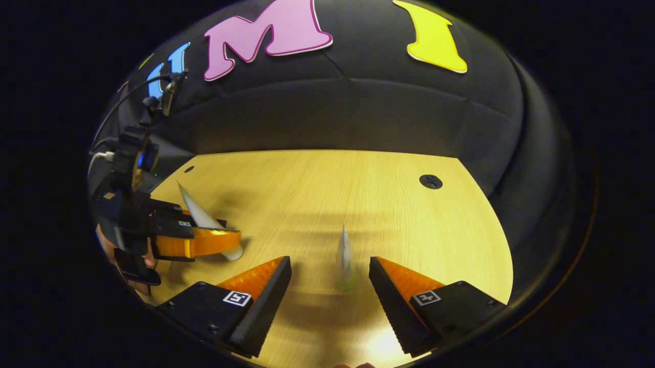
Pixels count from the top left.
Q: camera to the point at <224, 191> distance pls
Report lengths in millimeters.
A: roughly 367 millimeters
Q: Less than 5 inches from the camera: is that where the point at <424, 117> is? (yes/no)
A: no
